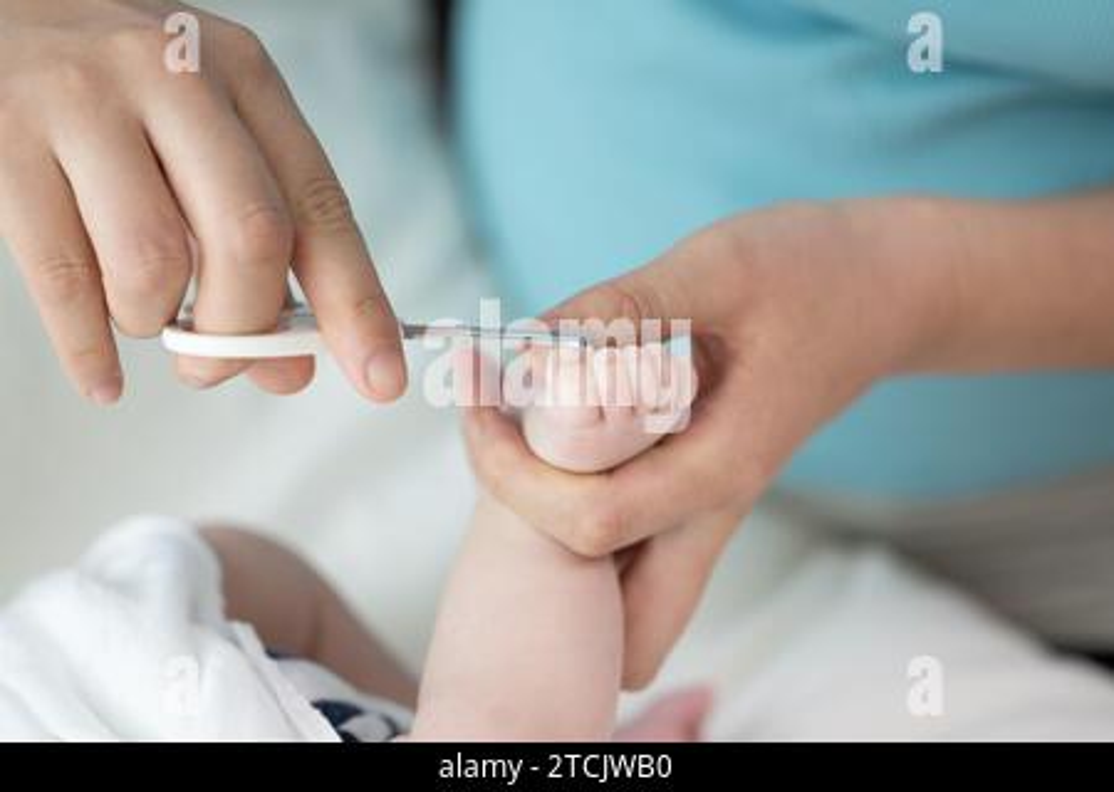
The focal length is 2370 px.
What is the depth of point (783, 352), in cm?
61.1
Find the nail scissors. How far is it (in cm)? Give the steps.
Location: (308, 335)
Edges: (164, 340), (580, 335)
Size in pixels = sqrt((580 - 164)**2 + (340 - 335)**2) = 416 px
Real size ~ 9.1 cm
Depth = focal length * real size / size in pixels = 2370 * 9.1 / 416 = 51.8 cm
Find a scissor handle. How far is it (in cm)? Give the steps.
Location: (248, 347)
Edges: (164, 342), (320, 337)
Size in pixels = sqrt((320 - 164)**2 + (342 - 337)**2) = 156 px
Real size ~ 3.4 cm
Depth = focal length * real size / size in pixels = 2370 * 3.4 / 156 = 51.7 cm
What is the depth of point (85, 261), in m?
0.511
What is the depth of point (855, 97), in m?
0.717
